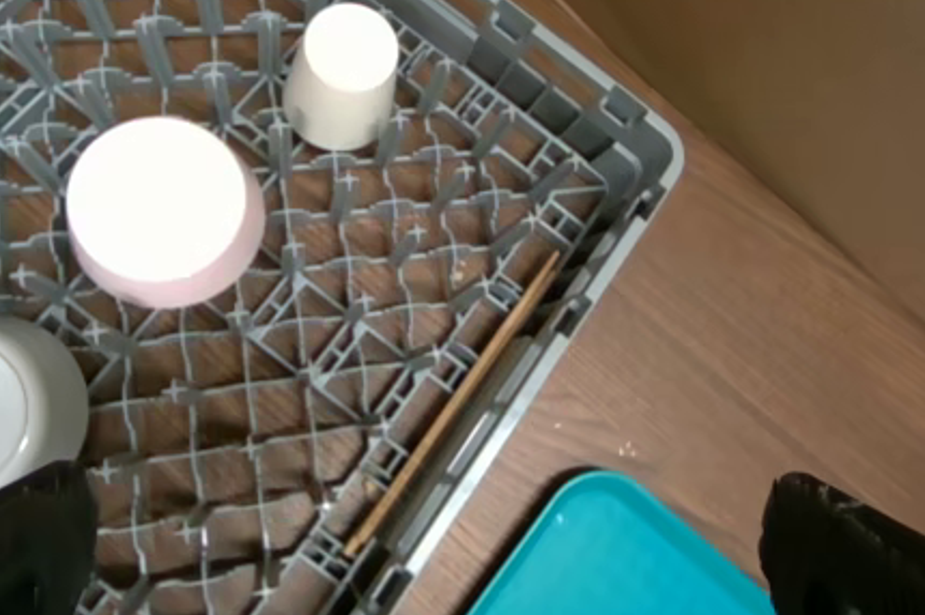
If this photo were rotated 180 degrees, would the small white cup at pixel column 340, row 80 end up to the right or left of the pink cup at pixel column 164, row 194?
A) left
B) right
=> A
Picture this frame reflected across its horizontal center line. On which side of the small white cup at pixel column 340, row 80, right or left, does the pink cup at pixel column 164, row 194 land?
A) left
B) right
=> A
